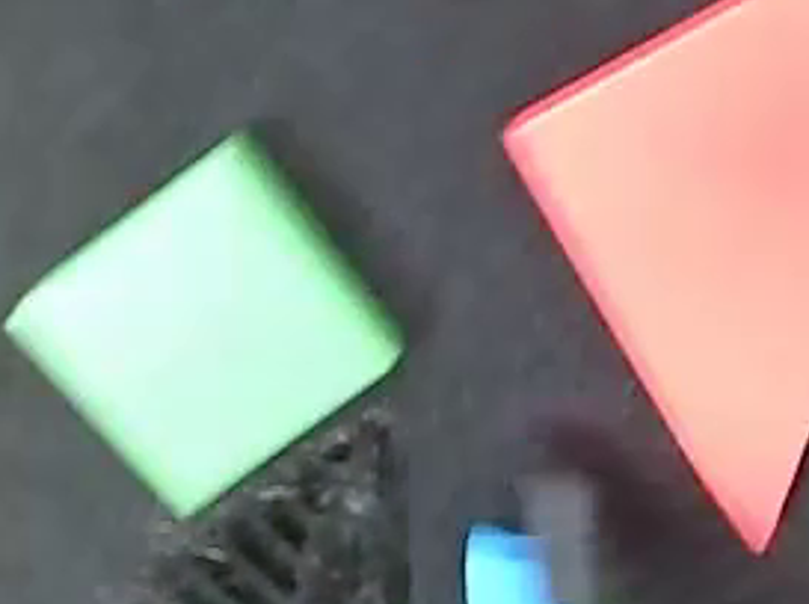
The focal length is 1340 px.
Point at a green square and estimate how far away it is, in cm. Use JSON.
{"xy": [202, 321], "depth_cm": 16.9}
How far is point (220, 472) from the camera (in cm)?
17.6
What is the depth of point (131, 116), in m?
0.170
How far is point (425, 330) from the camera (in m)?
0.181
